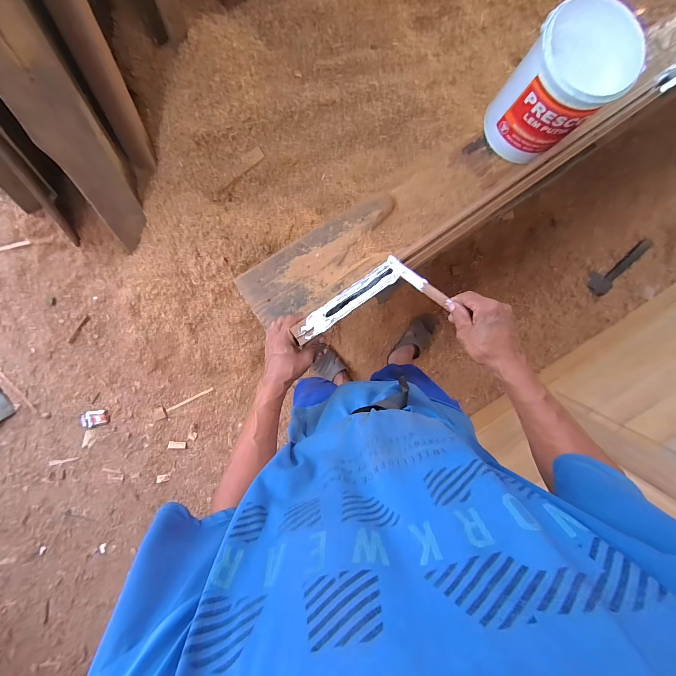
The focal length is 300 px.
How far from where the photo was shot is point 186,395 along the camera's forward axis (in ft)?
4.327

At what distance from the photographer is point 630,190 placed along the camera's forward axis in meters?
1.250

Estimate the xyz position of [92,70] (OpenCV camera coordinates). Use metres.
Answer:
(-0.552, -0.601, 0.681)

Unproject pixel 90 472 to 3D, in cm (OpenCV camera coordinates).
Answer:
(-106.4, 58.0, 130.2)

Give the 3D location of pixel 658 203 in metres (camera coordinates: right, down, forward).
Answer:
(1.328, -0.557, 1.255)

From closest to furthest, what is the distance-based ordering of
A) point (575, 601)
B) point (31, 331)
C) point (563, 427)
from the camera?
point (575, 601) < point (563, 427) < point (31, 331)

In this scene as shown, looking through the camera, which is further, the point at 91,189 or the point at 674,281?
the point at 674,281

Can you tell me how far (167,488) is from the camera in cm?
131.8

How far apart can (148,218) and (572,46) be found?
1109 mm

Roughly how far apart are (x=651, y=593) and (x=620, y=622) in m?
0.029

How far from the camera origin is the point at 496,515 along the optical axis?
0.738 feet

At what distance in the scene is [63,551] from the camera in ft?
4.236

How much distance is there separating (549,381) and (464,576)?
1.315 metres

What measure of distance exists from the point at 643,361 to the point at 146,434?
6.658ft

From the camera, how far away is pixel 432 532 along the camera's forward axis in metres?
0.231

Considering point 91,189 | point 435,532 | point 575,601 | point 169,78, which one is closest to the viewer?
point 575,601

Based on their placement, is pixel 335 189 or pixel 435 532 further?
pixel 335 189

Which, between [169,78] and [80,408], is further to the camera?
[80,408]

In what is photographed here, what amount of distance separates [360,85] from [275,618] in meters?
1.044

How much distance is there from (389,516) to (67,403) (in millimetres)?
1573

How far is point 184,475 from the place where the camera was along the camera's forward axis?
4.360 ft

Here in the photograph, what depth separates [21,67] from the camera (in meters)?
0.578

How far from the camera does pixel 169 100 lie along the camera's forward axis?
0.798m
